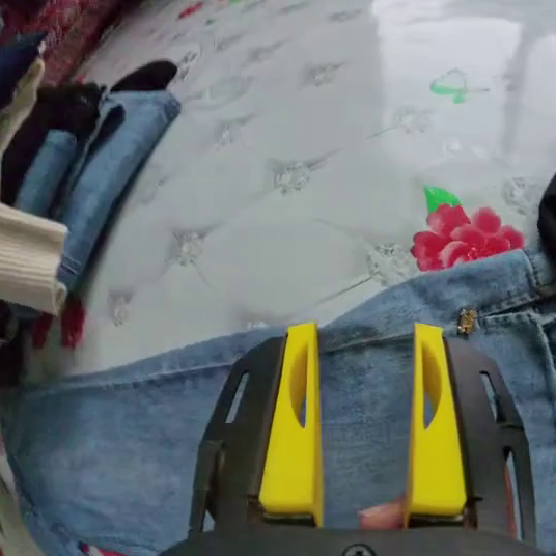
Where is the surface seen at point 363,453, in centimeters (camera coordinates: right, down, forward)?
(5.7, 12.5, 17.8)

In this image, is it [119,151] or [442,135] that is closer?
[442,135]

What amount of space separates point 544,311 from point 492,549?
7.15 inches

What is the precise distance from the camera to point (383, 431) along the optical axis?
0.176 metres

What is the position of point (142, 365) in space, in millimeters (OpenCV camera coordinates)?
(-151, 88, 301)

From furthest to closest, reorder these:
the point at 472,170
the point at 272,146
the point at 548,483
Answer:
the point at 272,146
the point at 472,170
the point at 548,483

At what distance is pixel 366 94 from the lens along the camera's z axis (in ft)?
0.874

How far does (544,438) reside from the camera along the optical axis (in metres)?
0.122

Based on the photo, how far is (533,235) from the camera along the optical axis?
16.4 cm

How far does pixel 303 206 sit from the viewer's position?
0.843 ft

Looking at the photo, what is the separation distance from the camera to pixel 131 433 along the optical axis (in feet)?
0.953

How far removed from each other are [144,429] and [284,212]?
0.870 ft

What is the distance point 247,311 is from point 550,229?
0.792 ft

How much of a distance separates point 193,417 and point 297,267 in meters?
0.167

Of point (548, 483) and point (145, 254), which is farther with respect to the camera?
point (145, 254)

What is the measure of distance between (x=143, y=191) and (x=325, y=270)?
291 mm

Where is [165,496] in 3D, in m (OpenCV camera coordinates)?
(-0.135, 0.219, 0.250)

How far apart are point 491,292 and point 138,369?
0.342 meters

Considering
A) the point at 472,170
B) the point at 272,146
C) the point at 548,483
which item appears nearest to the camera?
the point at 548,483

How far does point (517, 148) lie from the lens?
18.5cm

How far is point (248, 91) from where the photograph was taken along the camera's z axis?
0.348m

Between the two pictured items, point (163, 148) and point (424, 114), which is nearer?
point (424, 114)

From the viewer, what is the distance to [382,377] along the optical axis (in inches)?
7.38
